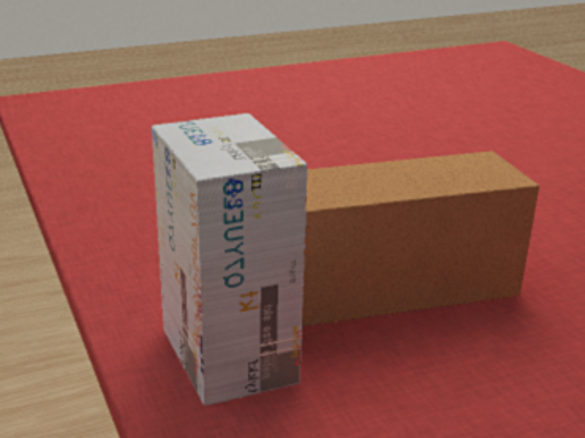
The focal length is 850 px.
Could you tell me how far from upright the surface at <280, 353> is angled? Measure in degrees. 0
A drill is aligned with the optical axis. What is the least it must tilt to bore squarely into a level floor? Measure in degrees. 64
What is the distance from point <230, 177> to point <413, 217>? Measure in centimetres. 23.2
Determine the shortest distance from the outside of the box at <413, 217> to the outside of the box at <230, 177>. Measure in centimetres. 1.5
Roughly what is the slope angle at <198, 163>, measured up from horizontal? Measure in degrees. 1
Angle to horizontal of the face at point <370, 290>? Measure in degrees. 90
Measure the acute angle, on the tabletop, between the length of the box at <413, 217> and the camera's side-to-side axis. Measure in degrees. 17
